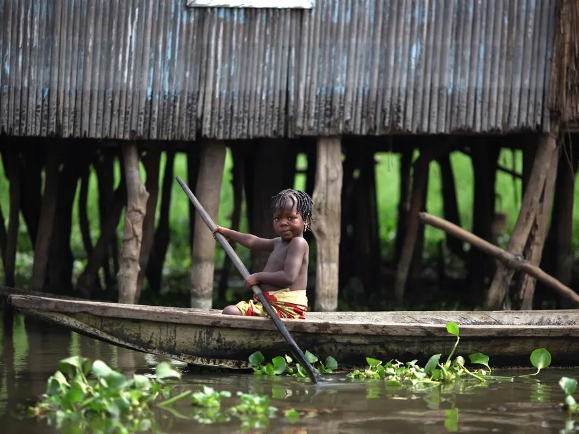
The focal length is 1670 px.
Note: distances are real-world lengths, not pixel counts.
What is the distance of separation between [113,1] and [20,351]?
3.34 metres

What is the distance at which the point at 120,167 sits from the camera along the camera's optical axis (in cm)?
1948

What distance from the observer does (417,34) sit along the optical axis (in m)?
14.9

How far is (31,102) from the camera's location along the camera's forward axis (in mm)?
14577

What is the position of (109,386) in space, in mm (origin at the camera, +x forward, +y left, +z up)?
(8514, 914, -861)

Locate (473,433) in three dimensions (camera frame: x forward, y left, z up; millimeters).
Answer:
(8229, -907, -1064)

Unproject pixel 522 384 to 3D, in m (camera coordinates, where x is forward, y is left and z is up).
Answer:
(11.05, -1.54, -1.11)

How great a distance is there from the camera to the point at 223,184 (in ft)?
123

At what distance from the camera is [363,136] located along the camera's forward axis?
18.5 metres

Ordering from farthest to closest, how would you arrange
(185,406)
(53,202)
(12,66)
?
(53,202)
(12,66)
(185,406)

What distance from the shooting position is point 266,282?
440 inches

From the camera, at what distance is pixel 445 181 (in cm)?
2258

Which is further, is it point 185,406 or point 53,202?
point 53,202

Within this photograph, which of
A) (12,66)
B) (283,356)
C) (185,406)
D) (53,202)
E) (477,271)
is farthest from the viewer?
(477,271)

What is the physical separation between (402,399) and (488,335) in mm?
1740

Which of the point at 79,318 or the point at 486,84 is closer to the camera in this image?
the point at 79,318

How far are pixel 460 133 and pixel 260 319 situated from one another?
4871 mm

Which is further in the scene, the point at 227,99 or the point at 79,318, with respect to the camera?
the point at 227,99

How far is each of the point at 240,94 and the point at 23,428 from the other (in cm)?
697

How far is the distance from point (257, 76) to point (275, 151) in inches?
132

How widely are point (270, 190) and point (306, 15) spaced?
376 centimetres

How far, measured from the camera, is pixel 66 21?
14.6m

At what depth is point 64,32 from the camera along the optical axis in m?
14.7
